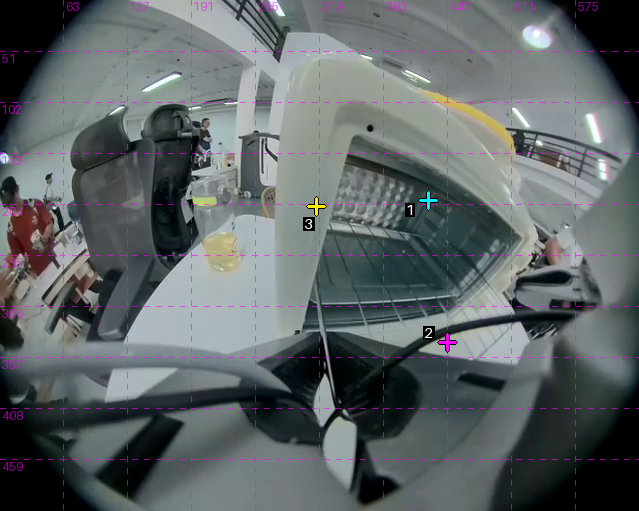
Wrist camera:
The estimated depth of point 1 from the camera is 31.7 centimetres.
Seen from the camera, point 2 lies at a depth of 23.3 centimetres.
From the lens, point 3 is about 6.7 centimetres away.
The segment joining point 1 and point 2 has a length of 33.5 centimetres.
